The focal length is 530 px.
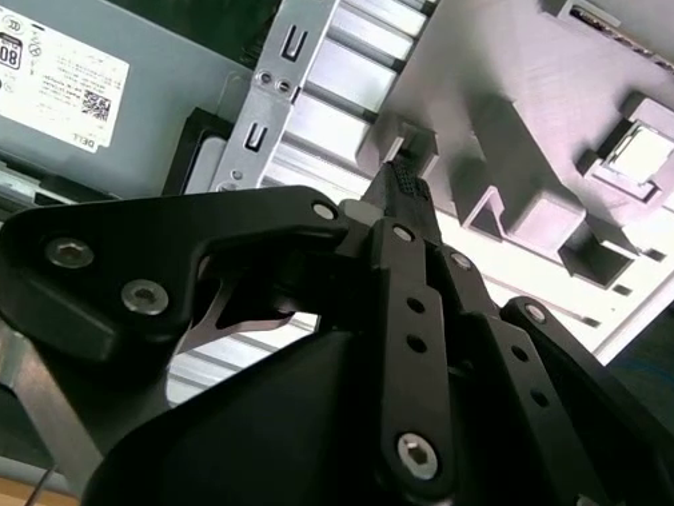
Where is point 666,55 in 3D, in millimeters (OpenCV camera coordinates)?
(210, -126, 321)

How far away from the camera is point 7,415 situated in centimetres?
8.5

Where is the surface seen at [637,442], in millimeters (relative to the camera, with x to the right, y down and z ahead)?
(52, 33, 90)

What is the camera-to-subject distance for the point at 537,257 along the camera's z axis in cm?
42.5

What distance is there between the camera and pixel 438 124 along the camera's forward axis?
36.0cm

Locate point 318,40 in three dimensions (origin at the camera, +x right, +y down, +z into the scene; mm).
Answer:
(-6, -71, 173)

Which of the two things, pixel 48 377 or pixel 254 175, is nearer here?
pixel 48 377

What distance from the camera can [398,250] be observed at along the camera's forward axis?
0.377ft

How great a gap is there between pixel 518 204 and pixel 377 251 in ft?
0.496

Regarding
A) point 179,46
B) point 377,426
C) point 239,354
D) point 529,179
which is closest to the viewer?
point 377,426

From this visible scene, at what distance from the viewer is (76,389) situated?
7.3cm

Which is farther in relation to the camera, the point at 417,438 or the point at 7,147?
the point at 7,147

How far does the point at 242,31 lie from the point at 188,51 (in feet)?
0.423

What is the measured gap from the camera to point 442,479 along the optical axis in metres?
0.064

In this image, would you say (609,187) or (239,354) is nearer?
(609,187)

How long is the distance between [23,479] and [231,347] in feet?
2.265

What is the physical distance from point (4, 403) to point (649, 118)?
0.377 meters

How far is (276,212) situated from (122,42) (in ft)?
0.415

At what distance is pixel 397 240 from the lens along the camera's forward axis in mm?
119

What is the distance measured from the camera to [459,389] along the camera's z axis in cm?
9.1

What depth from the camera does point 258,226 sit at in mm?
103

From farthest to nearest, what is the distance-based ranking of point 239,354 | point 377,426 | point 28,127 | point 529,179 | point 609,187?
point 239,354, point 609,187, point 529,179, point 28,127, point 377,426

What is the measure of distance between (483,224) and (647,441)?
288 millimetres
